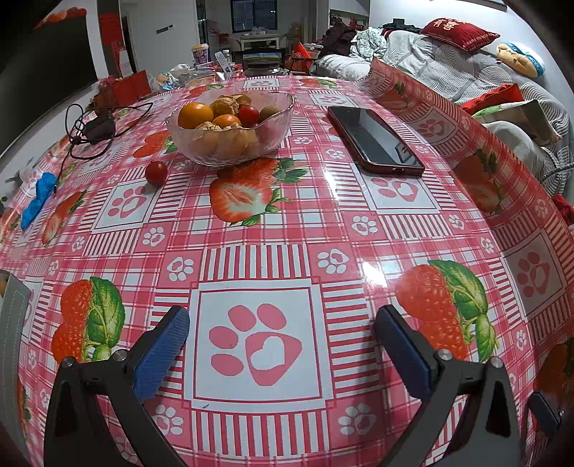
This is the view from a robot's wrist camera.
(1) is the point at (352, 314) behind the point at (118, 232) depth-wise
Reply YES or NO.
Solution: NO
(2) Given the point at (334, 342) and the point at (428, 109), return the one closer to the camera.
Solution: the point at (334, 342)
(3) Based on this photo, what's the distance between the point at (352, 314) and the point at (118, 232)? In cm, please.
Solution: about 19.7 cm
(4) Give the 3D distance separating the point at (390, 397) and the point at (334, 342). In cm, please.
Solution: about 4.7 cm
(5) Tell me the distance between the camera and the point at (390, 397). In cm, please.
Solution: about 8.8 cm
